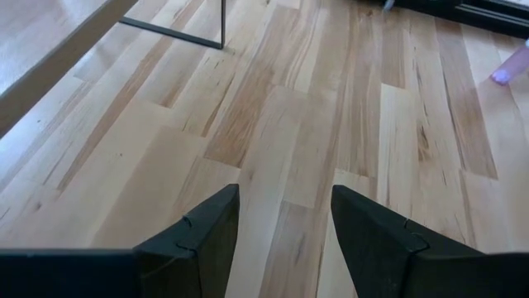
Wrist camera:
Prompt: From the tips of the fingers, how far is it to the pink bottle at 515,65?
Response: Something like 421 millimeters.

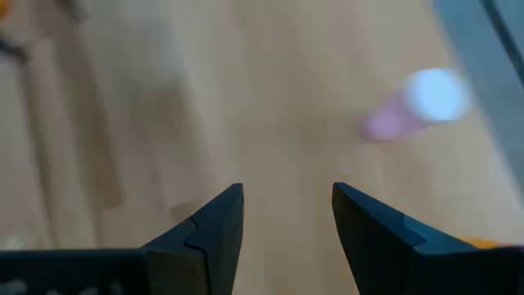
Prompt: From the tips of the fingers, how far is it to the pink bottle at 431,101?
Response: Something like 78 millimeters.

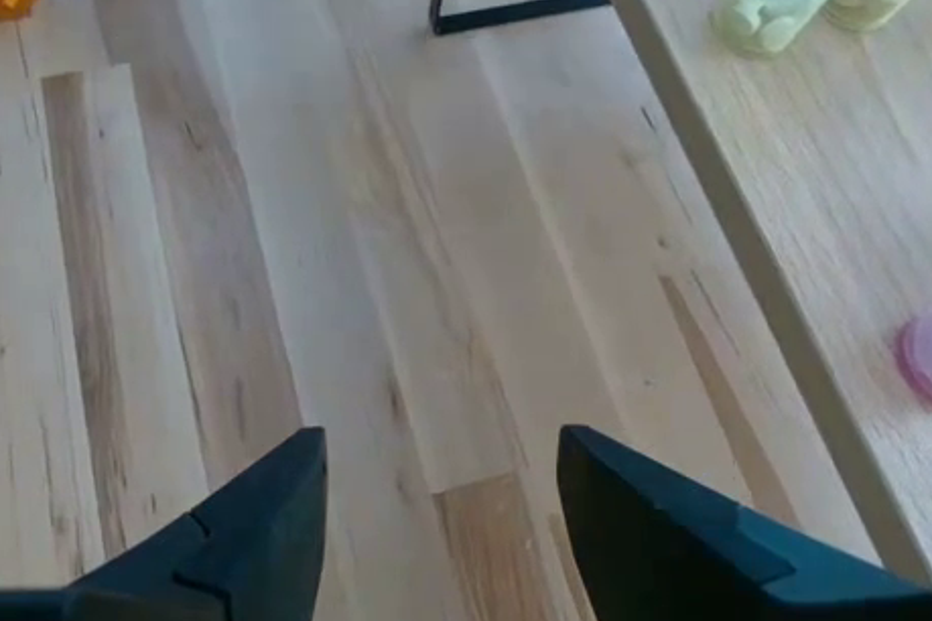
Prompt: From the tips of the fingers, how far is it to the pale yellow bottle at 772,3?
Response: Something like 155 millimeters.

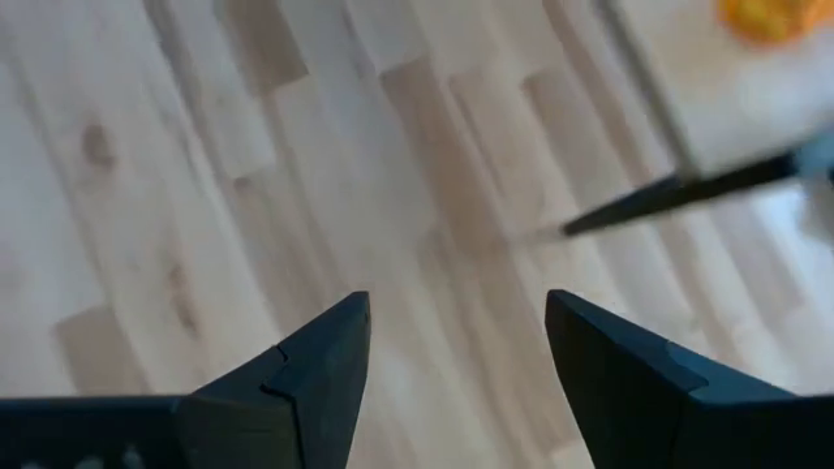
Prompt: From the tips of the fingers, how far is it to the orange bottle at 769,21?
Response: Something like 156 millimeters.

